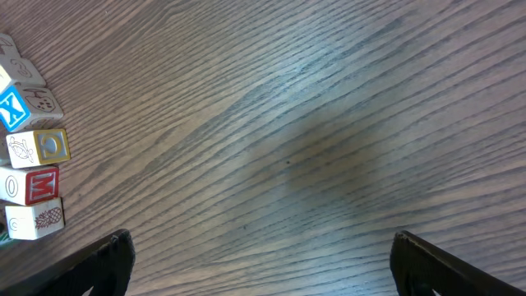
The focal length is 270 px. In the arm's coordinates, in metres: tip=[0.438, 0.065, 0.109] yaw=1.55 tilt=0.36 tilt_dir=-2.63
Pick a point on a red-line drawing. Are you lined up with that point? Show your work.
Red-line drawing: pixel (50, 217)
Where the gripper would land: (289, 174)
Offset right in the picture ≈ -0.221 m
Offset up in the picture ≈ -0.051 m
Picture right, in the arm's axes = (cos(yaw), sin(yaw)) = (cos(1.55), sin(1.55)) = (0.021, 1.000)
Picture up, in the arm's axes = (-sin(yaw), cos(yaw)) = (-1.000, 0.021)
Move = offset right · picture right + offset up · picture up = -0.221 · (0.021, 1.000) + (-0.051) · (-1.000, 0.021) = (0.046, -0.222) m
Target = tip + move = (0.438, 0.065) + (0.046, -0.222) = (0.484, -0.157) m
Length of the move = √(0.046² + (-0.222)²) = 0.227 m
Lined up (within 0.02 m)? 0.227 ≥ 0.02, so no
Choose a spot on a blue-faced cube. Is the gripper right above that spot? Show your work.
Blue-faced cube: pixel (29, 107)
Where the gripper would land: (289, 174)
Offset right in the picture ≈ -0.214 m
Offset up in the picture ≈ 0.052 m
Picture right, in the arm's axes = (cos(yaw), sin(yaw)) = (cos(1.55), sin(1.55)) = (0.021, 1.000)
Picture up, in the arm's axes = (-sin(yaw), cos(yaw)) = (-1.000, 0.021)
Move = offset right · picture right + offset up · picture up = -0.214 · (0.021, 1.000) + 0.052 · (-1.000, 0.021) = (-0.056, -0.213) m
Target = tip + move = (0.438, 0.065) + (-0.056, -0.213) = (0.382, -0.148) m
Length of the move = √((-0.056)² + (-0.213)²) = 0.220 m
Lined up (within 0.02 m)? 0.220 ≥ 0.02, so no
